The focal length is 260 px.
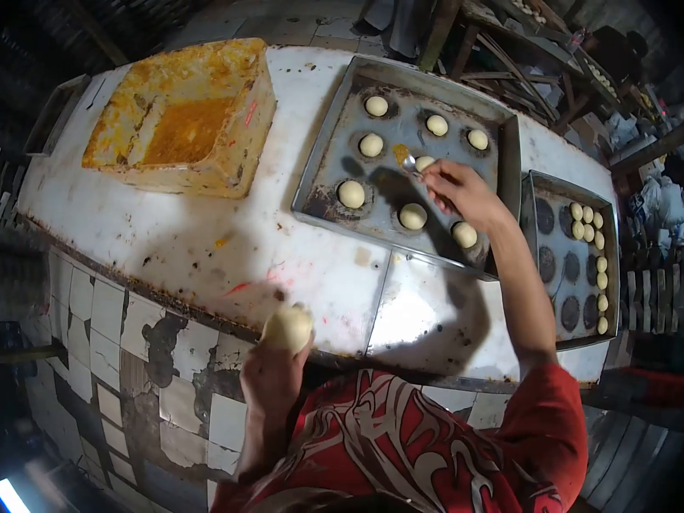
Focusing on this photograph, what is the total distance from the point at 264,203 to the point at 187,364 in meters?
1.306

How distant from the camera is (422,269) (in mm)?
487

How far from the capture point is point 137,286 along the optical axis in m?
0.463

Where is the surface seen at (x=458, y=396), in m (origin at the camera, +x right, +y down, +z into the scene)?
(0.682, 0.800, 1.247)

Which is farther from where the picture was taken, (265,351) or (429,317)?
(429,317)

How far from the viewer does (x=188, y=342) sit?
1290 millimetres

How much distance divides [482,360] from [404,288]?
9.43 inches

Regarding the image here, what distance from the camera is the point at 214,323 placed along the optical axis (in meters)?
0.478

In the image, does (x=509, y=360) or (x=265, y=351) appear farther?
(x=509, y=360)

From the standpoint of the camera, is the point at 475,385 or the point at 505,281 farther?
the point at 475,385

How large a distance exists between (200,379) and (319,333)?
4.142 ft

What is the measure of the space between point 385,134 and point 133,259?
0.635 metres

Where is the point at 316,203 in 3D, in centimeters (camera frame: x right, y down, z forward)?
(-4.8, -10.0, 48.7)

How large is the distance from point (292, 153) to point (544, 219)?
61.8cm

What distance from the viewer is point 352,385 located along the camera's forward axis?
42.3 centimetres

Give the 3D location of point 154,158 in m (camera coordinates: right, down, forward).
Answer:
(-0.449, -0.239, 0.480)

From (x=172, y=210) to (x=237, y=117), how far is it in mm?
293

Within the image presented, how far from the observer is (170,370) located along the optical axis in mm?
1245

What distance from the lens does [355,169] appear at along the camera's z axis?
1.643 feet

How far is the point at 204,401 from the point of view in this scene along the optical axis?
124.8 cm

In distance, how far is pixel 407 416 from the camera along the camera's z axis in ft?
0.956
